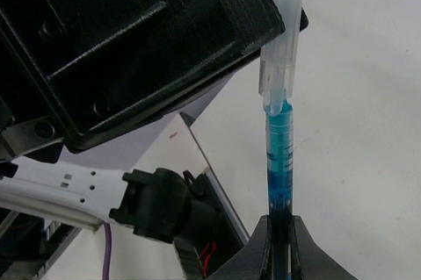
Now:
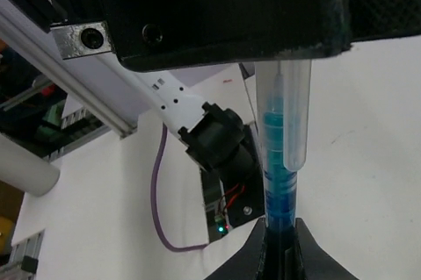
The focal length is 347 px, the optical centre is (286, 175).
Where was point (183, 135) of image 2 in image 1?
[117, 218]
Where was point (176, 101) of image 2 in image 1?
[92, 187]
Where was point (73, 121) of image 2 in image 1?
[55, 229]
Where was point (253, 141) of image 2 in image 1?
[212, 189]
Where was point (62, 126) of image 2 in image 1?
[47, 238]
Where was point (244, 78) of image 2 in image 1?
[189, 125]
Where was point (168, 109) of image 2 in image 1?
[88, 199]
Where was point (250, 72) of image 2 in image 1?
[194, 116]
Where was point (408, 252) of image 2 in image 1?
[407, 257]
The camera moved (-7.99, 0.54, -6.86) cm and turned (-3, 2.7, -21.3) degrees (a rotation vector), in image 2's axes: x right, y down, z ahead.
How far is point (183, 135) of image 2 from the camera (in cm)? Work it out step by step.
Match in image 1: (117, 218)
Lens distortion: small
Corrected for the turn = (117, 218) rotated by (3, -2.7, 21.3) degrees = (96, 132)
Disparity in x = 96 - 183 = -87 px
Pixels from centre = 96 - 286 = -190 px
Depth = (focal length * move right - pixels from centre * move ahead) / disparity = (347 * (-7.99) - (-190) * (-6.86)) / (-87) = (-2772.53 - 1303.4) / (-87) = -4075.93 / (-87) = 46.8 cm
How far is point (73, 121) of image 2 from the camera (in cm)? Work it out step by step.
Match in image 1: (55, 229)
Lens distortion: small
Corrected for the turn = (55, 229) rotated by (3, -2.7, 21.3) degrees = (30, 119)
Disparity in x = 30 - 73 = -43 px
Pixels from centre = 30 - 286 = -256 px
Depth = (focal length * move right - pixels from centre * move ahead) / disparity = (347 * (-7.99) - (-256) * (-6.86)) / (-43) = (-2772.53 - 1756.16) / (-43) = -4528.69 / (-43) = 105.3 cm
